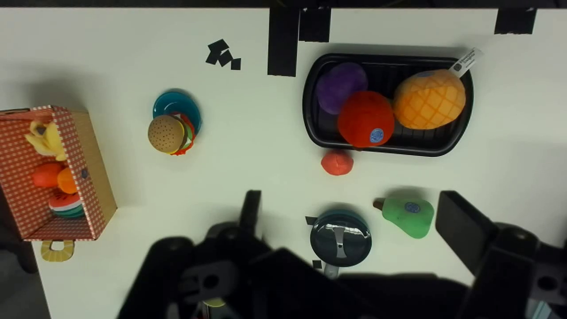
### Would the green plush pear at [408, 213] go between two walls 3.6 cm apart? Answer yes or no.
no

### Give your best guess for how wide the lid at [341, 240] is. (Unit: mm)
It's about 111 mm across.

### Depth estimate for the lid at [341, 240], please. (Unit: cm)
Depth: 59.9 cm.

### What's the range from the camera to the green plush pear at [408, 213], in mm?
About 533 mm from the camera.

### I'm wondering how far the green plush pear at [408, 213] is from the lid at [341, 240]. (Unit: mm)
Around 133 mm, point to point.

